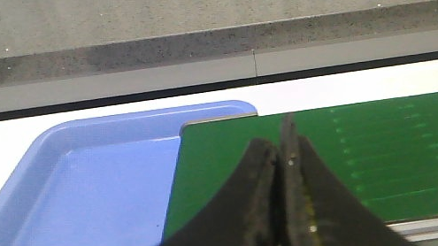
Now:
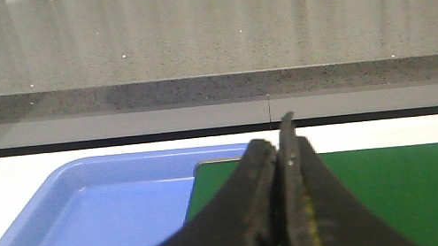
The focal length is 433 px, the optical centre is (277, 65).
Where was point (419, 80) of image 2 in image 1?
[406, 29]
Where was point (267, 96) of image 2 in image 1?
[252, 51]
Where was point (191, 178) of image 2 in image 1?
[177, 137]
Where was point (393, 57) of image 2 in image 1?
[379, 6]
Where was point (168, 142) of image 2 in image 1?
[154, 100]
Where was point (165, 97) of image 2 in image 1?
[147, 56]
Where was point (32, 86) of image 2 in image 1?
[7, 50]
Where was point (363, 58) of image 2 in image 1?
[349, 8]
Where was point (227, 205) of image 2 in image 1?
on the gripper
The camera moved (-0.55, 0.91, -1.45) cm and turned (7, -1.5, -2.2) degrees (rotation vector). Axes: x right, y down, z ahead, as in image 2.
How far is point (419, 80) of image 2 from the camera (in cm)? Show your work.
Match in image 1: (406, 29)
Lens distortion: small
Without the rotation = (406, 29) rotated by (-7, 1.5, 2.2) degrees = (418, 87)
Parallax in y = 87 - 80 = 7 px, too small to triangulate
Depth by eye ~ 61.5 cm
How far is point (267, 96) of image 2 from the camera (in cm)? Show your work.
Match in image 1: (252, 51)
Lens distortion: small
Without the rotation = (252, 51) rotated by (-7, 1.5, 2.2) degrees = (263, 103)
Parallax in y = 103 - 96 = 7 px, too small to triangulate
Depth by eye ~ 61.3 cm
